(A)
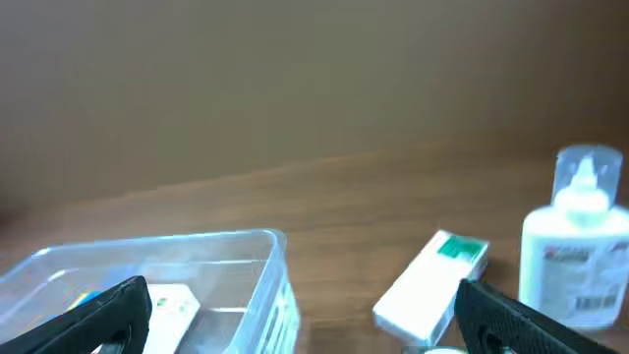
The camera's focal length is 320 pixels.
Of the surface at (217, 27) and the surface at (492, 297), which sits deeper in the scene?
the surface at (217, 27)
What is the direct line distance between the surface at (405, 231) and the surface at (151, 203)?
537mm
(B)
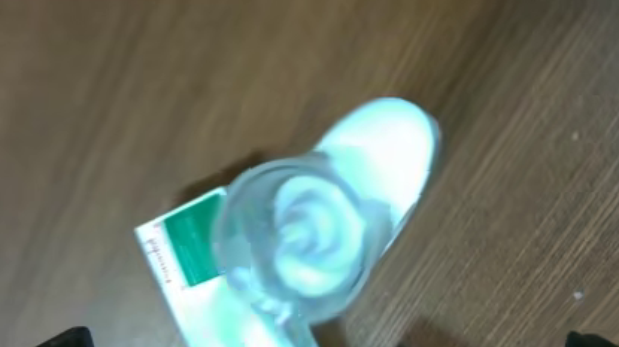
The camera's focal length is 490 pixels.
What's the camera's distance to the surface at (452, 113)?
208mm
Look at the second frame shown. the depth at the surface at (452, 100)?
207mm
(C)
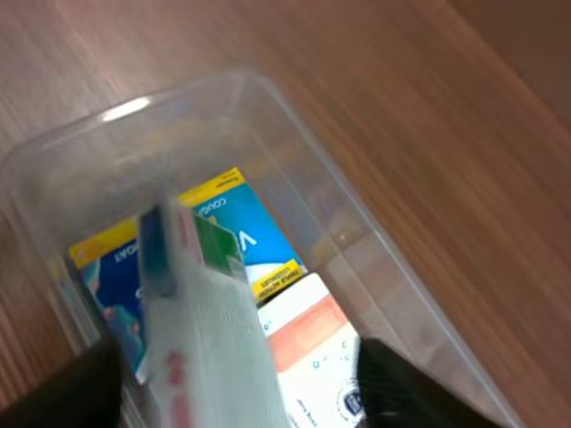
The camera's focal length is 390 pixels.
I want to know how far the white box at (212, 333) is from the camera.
177mm
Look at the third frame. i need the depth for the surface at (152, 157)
265mm
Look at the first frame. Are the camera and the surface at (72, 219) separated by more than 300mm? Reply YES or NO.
YES
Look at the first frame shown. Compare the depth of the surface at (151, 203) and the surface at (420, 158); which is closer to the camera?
the surface at (420, 158)
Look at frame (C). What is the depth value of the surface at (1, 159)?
229mm
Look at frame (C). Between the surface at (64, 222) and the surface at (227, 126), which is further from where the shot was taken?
the surface at (227, 126)
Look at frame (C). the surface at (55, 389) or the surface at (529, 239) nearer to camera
the surface at (55, 389)
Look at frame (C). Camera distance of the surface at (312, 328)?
208mm
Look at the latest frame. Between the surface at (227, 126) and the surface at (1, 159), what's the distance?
155mm
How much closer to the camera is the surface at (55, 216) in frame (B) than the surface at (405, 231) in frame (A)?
115mm
